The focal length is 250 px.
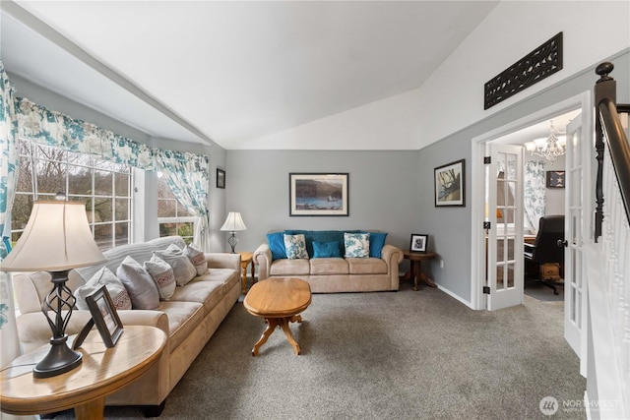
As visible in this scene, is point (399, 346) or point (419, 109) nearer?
point (399, 346)

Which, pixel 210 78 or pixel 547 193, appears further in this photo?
pixel 547 193

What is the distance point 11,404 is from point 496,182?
13.0 ft

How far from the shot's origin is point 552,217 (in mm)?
3480

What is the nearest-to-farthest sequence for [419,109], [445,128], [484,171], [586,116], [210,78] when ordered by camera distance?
[586,116] < [210,78] < [484,171] < [445,128] < [419,109]

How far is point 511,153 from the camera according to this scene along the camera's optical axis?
117 inches

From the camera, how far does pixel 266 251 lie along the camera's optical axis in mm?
3596

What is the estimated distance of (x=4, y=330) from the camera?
128 cm

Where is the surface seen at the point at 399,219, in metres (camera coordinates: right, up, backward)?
(1.50, -0.18, -4.38)

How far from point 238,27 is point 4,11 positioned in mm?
1147

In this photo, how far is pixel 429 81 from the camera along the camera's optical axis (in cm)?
384

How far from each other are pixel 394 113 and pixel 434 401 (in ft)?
13.3

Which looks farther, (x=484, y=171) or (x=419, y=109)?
(x=419, y=109)

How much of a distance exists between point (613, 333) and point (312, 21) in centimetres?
247

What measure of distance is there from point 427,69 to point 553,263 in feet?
11.4

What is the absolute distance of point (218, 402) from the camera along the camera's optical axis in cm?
156

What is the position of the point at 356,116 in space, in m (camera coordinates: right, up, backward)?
(0.74, 1.65, -4.34)

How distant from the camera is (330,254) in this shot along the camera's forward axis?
3873mm

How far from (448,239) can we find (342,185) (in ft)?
6.16

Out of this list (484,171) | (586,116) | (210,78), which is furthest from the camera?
(484,171)

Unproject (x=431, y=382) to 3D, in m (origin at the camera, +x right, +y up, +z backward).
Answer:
(0.82, -1.21, -1.72)

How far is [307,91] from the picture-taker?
10.2 ft

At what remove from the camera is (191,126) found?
314cm
